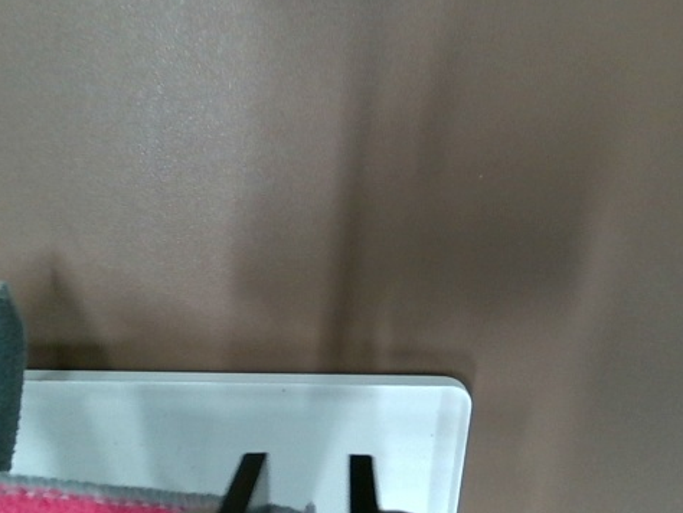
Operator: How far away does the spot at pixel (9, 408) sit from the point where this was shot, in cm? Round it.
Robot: Depth: 17 cm.
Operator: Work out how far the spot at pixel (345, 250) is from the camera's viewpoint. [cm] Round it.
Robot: Depth: 22 cm.
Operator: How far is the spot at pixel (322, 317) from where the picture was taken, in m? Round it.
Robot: Somewhere near 0.22 m.
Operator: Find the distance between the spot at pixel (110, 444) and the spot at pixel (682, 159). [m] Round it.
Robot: Close to 0.26 m.
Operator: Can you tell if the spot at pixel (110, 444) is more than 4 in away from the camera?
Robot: Yes.
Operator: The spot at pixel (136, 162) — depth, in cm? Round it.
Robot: Close to 20 cm.
